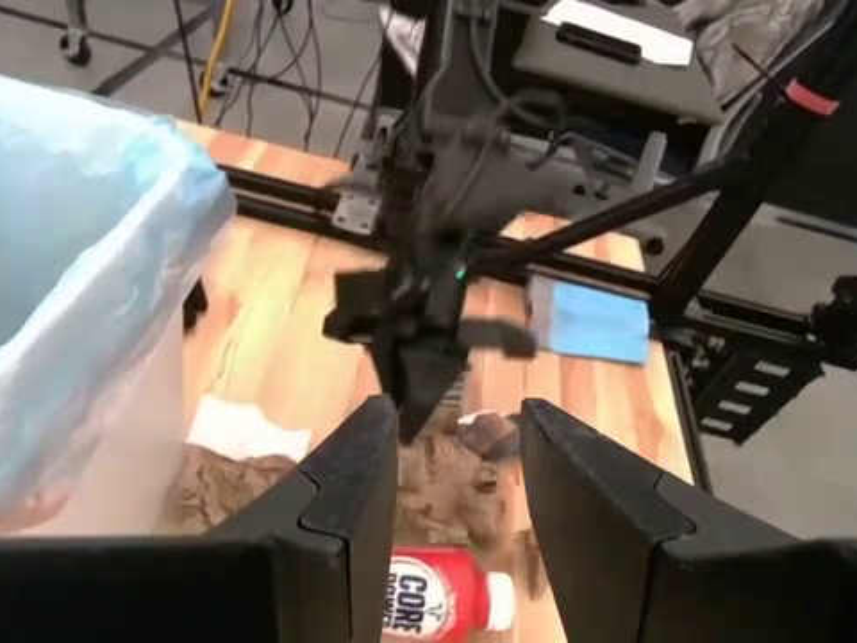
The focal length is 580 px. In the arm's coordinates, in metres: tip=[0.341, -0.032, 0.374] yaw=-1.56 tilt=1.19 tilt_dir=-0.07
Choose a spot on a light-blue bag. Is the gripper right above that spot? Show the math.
Light-blue bag: at (0, 268)
Where the gripper would land: below the picture
Offset right in the picture: about -0.243 m
Offset up in the picture: about 0.226 m
Picture right, in the arm's axes = (cos(yaw), sin(yaw)) = (cos(-1.56), sin(-1.56)) = (0.011, -1.000)
Picture up, in the arm's axes = (-sin(yaw), cos(yaw)) = (1.000, 0.011)
Move = offset right * picture right + offset up * picture up = -0.243 * (0.011, -1.000) + 0.226 * (1.000, 0.011) = (0.223, 0.245) m
New position = tip + move = (0.341, -0.032) + (0.223, 0.245) = (0.564, 0.213) m
Length of the move = sqrt(0.223^2 + 0.245^2) = 0.331 m
Lined up (within 0.02 m)? 0.331 >= 0.02, so no
